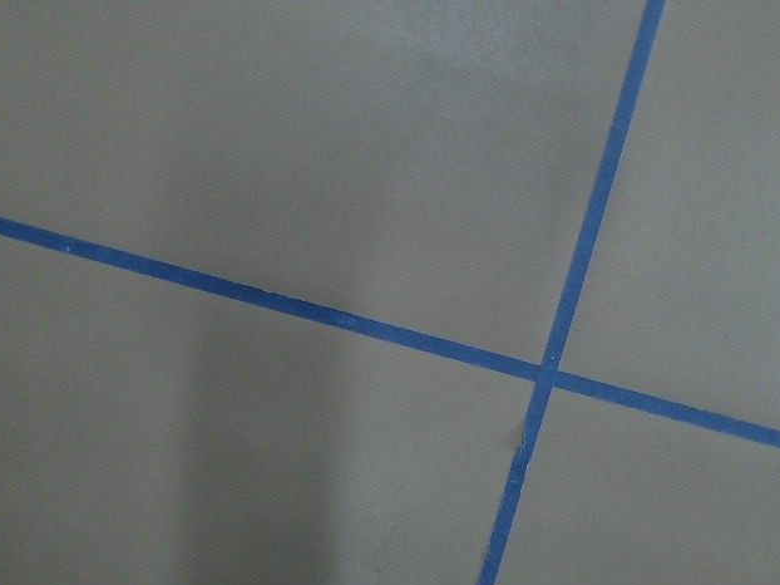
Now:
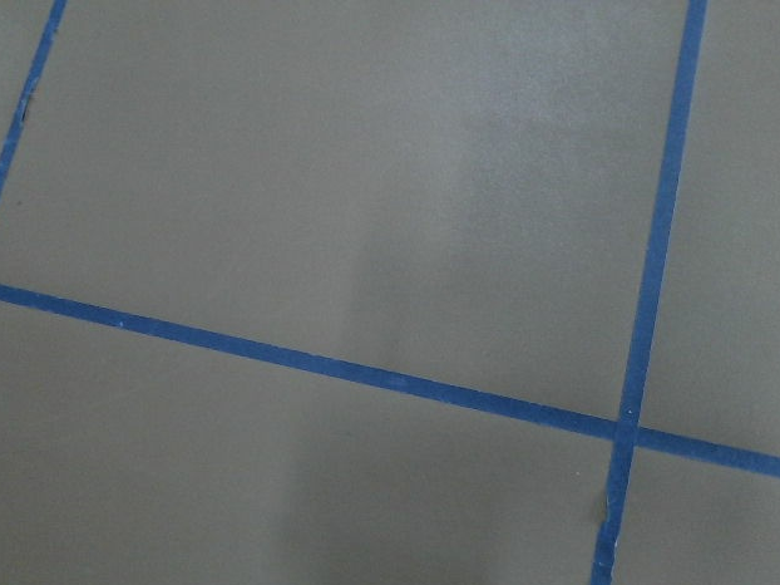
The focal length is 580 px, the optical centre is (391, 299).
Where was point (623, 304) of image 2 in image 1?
[558, 261]
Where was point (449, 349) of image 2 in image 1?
[397, 293]
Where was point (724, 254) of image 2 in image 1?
[652, 221]
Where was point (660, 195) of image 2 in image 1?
[604, 159]
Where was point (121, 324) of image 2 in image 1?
[67, 248]
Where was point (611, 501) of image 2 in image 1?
[527, 432]
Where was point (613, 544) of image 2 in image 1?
[525, 466]
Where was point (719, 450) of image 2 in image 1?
[621, 393]
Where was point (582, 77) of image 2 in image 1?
[547, 29]
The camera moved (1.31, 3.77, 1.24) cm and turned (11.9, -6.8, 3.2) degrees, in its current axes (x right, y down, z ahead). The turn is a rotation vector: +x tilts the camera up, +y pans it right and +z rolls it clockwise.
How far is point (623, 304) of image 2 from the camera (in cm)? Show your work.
Match in image 1: (558, 261)
Lens distortion: small
With the camera's turn undone = (558, 261) rotated by (-11.9, 6.8, -3.2) degrees = (638, 371)
Disparity in y = 371 − 304 = 67 px
Pixels from centre = 371 − 299 = 72 px
Depth = (focal length × move down − pixels from centre × move ahead) / disparity = (580 × 3.77 − 72 × 1.24) / 67 = (2186.6 − 89.28) / 67 = 2097.32 / 67 = 31.3 cm
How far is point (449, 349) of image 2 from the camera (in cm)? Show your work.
Match in image 1: (397, 293)
Lens distortion: small
With the camera's turn undone = (397, 293) rotated by (-11.9, 6.8, -3.2) degrees = (470, 413)
Disparity in y = 413 − 349 = 64 px
Pixels from centre = 413 − 299 = 114 px
Depth = (focal length × move down − pixels from centre × move ahead) / disparity = (580 × 3.77 − 114 × 1.24) / 64 = (2186.6 − 141.36) / 64 = 2045.24 / 64 = 32.0 cm
